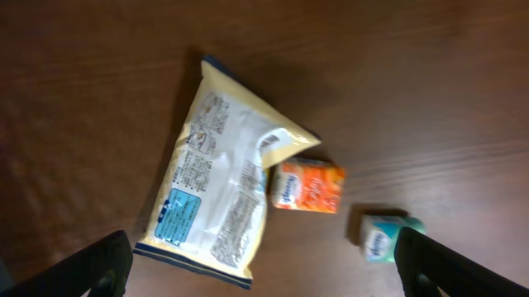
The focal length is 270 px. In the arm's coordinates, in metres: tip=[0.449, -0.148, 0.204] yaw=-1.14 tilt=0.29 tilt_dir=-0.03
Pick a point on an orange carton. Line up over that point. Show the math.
Orange carton: pixel (307, 181)
Where the gripper would land: (242, 152)
Offset right in the picture ≈ 0.072 m
Offset up in the picture ≈ -0.040 m
Picture right, in the arm's axes = (cos(yaw), sin(yaw)) = (cos(-1.14), sin(-1.14)) = (0.418, -0.909)
Picture up, in the arm's axes = (-sin(yaw), cos(yaw)) = (0.909, 0.418)
Move = offset right × picture right + offset up × picture up = 0.072 × (0.418, -0.909) + (-0.040) × (0.909, 0.418) = (-0.006, -0.082) m
Goal = tip + move = (0.449, -0.148) + (-0.006, -0.082) = (0.443, -0.230) m
Length of the move = √((-0.006)² + (-0.082)²) = 0.082 m
Lined up before moving (within 0.02 m)? 0.082 ≥ 0.02, so no
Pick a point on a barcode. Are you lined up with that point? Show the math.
Barcode: pixel (273, 139)
Where the gripper would land: (242, 152)
Offset right in the picture ≈ 0.029 m
Offset up in the picture ≈ 0.012 m
Picture right, in the arm's axes = (cos(yaw), sin(yaw)) = (cos(-1.14), sin(-1.14)) = (0.418, -0.909)
Picture up, in the arm's axes = (-sin(yaw), cos(yaw)) = (0.909, 0.418)
Move = offset right × picture right + offset up × picture up = 0.029 × (0.418, -0.909) + 0.012 × (0.909, 0.418) = (0.023, -0.021) m
Goal = tip + move = (0.449, -0.148) + (0.023, -0.021) = (0.472, -0.169) m
Length of the move = √(0.023² + (-0.021)²) = 0.031 m
Lined up (within 0.02 m)? 0.031 ≥ 0.02, so no
